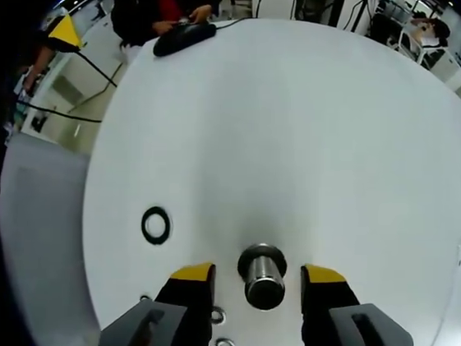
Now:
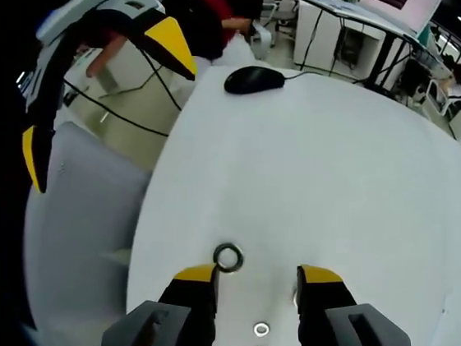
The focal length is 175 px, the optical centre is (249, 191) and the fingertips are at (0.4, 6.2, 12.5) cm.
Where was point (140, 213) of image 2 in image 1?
[84, 202]
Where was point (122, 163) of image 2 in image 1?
[67, 155]
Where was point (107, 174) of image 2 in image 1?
[53, 170]
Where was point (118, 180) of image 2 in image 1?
[64, 174]
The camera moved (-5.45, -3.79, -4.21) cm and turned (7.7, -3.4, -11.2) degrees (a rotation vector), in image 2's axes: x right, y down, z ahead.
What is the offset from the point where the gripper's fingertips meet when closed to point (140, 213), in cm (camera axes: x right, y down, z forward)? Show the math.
Same point in image 1: (84, 202)
Lens distortion: too large to triangulate
Depth ≈ 20.7 cm
Right of the camera ≈ -15.2 cm
Down from the camera ≈ 3.0 cm
Offset = (right, down, depth) - fingertips = (-15.2, 3.0, 20.7) - (0.4, 6.2, 12.5) = (-15.6, -3.2, 8.2) cm
If I closed now, would that point be between the fingertips? no
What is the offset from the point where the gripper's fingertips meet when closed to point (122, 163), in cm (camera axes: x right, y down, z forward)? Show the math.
Same point in image 1: (67, 155)
Lens distortion: too large to triangulate
Depth ≈ 19.5 cm
Right of the camera ≈ -17.8 cm
Down from the camera ≈ -4.0 cm
Offset = (right, down, depth) - fingertips = (-17.8, -4.0, 19.5) - (0.4, 6.2, 12.5) = (-18.2, -10.2, 7.0) cm
If I closed now, would that point be between the fingertips? no
